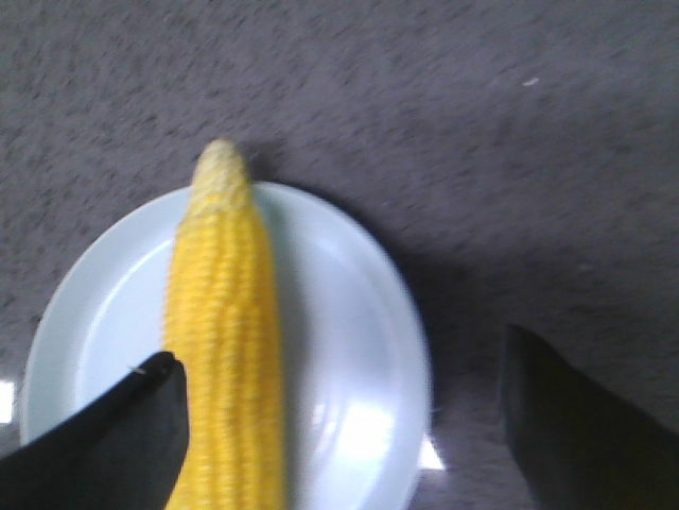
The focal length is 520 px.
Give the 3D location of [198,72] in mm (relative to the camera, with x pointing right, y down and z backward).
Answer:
(-68, -85, -263)

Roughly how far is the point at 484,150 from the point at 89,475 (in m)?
0.199

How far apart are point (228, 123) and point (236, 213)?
0.233ft

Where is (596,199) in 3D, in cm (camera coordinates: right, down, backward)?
(10.8, -1.8, -21.8)

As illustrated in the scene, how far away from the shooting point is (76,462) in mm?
73

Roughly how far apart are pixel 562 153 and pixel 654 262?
2.23 inches

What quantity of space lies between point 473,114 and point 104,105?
18.5cm

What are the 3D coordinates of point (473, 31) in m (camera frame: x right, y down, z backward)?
(0.062, -0.095, -0.237)

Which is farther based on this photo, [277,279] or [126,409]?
[277,279]

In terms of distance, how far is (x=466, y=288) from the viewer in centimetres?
22.5

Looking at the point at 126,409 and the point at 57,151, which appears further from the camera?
the point at 57,151

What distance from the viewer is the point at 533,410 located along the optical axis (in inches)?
3.88

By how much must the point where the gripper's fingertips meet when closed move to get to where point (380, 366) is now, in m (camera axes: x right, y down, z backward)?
(0.016, 0.020, -0.105)

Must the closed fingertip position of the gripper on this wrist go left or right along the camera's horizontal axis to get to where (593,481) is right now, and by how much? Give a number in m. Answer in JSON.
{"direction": "right", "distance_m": 0.035}

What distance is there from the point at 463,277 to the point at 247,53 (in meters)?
0.150

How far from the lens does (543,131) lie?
226 millimetres

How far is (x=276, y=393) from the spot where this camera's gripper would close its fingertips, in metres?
0.097

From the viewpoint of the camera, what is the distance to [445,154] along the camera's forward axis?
0.765 ft

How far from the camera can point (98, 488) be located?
0.076 meters

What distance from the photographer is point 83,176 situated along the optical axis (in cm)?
26.8

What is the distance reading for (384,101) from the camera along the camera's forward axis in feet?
0.792

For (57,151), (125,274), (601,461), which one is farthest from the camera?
(57,151)

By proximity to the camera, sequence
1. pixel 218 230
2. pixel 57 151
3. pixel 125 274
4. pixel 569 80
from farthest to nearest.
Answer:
pixel 57 151 > pixel 125 274 > pixel 569 80 > pixel 218 230

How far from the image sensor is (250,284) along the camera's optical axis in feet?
0.657

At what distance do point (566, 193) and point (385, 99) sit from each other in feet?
0.292

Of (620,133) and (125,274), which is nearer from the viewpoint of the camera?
(620,133)

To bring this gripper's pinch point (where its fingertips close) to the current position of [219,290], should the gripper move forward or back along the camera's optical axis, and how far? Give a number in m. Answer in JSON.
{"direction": "forward", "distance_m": 0.081}
